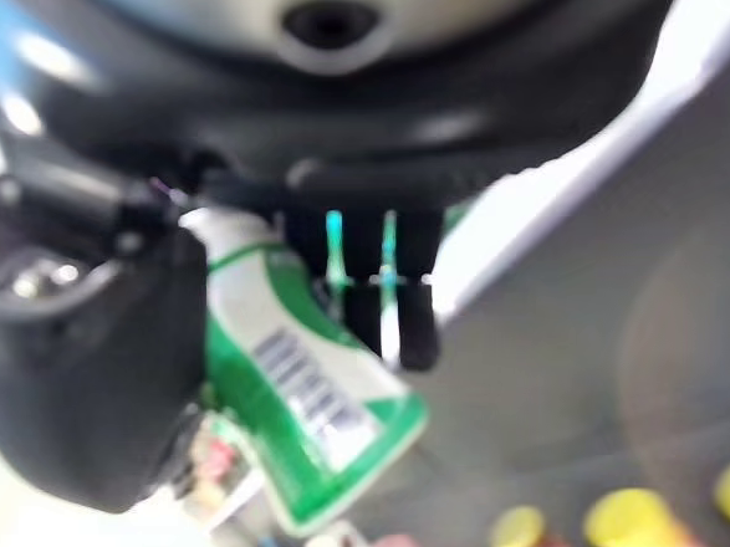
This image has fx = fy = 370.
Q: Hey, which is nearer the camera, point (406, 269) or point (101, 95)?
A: Point (101, 95) is the nearer one.
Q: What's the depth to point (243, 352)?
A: Its depth is about 7.6 centimeters.
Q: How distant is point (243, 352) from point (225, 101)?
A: 4.8 centimeters or so.
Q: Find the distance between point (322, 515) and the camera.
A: The depth is 6.8 centimeters.
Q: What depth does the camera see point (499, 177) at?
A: 6.4 centimeters or so.
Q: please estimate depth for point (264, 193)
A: That's 6.5 centimeters.
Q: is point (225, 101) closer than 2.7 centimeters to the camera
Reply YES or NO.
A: NO
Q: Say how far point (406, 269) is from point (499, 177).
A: Around 7.4 centimeters.
